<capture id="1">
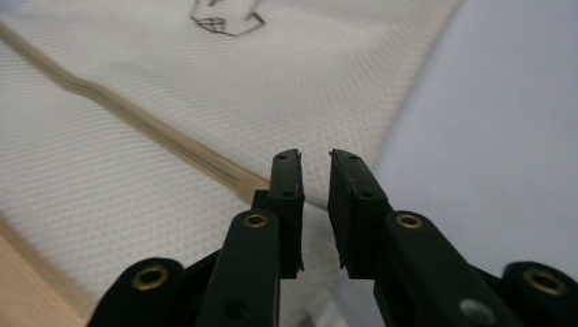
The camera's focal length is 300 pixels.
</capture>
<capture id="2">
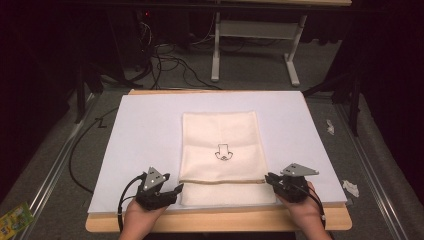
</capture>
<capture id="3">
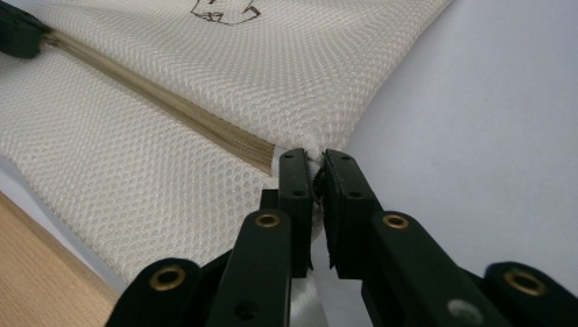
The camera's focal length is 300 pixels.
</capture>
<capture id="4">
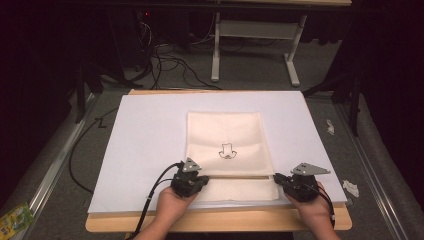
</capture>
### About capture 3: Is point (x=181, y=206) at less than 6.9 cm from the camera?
No

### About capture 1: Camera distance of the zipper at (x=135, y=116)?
Approximately 17 cm

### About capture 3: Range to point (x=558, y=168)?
Approximately 15 cm

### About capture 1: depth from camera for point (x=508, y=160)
Approximately 15 cm

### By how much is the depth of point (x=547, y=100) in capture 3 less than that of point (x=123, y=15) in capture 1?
6 cm

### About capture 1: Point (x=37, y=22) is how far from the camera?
Approximately 22 cm

